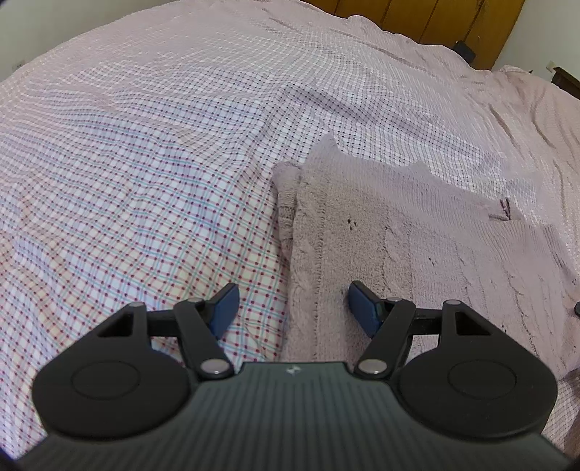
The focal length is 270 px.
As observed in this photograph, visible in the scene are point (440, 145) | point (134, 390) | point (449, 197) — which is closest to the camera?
point (134, 390)

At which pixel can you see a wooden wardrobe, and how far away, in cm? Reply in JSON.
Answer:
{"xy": [416, 18], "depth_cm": 170.8}

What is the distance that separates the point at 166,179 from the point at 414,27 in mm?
2706

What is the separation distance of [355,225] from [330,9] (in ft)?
8.468

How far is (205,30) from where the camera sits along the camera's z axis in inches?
16.93

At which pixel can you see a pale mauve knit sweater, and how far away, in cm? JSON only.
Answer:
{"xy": [416, 246], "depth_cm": 21.8}

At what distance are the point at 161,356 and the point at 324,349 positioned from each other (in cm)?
10.6

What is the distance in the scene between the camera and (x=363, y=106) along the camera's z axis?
0.323 metres

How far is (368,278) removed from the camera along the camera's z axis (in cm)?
18.8

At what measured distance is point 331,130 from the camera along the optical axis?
287 mm

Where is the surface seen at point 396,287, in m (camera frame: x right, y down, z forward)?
(0.076, 0.043, 0.192)

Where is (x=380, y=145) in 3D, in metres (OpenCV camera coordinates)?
(0.102, -0.101, 0.302)

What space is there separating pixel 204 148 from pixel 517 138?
0.801 meters

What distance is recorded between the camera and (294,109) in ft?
0.921

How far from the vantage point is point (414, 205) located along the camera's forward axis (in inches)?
9.77

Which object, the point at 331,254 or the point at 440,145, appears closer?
the point at 331,254

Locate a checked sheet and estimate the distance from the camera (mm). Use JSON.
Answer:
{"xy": [144, 163], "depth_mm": 196}

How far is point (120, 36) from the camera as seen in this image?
36.6cm

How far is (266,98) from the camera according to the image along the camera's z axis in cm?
28.1

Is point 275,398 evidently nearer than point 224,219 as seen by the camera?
Yes
